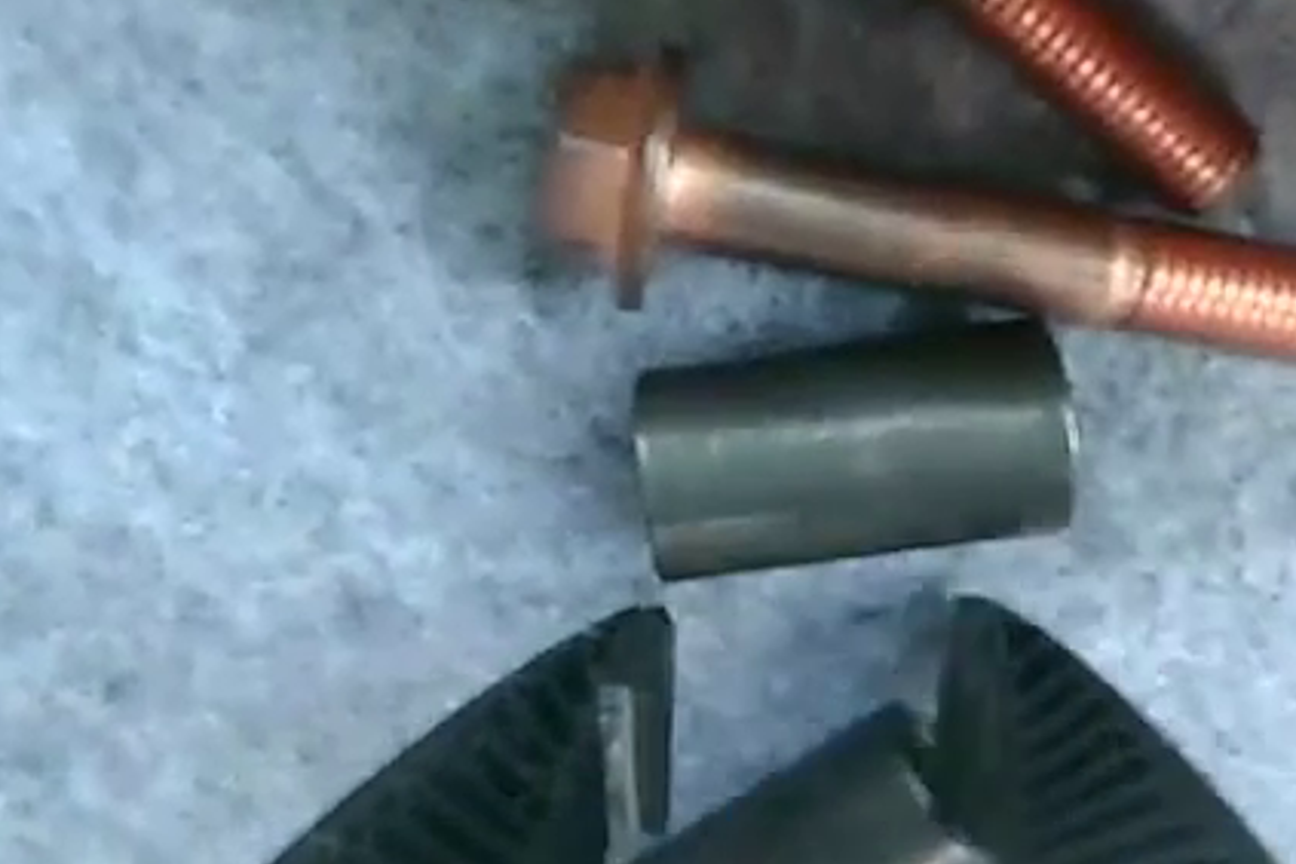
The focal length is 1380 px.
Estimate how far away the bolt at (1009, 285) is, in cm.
11.0
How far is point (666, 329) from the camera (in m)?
0.117
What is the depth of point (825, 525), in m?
0.108
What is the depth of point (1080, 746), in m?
0.101
